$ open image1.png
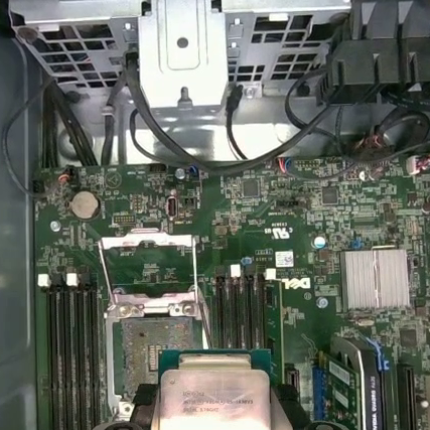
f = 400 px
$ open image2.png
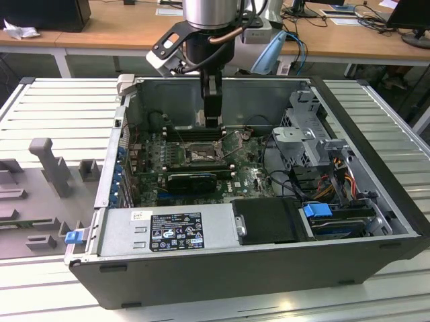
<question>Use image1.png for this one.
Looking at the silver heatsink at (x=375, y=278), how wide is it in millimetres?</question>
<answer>About 47 mm.</answer>
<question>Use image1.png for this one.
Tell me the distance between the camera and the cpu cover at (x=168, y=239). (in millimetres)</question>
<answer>Estimated at 246 mm.</answer>
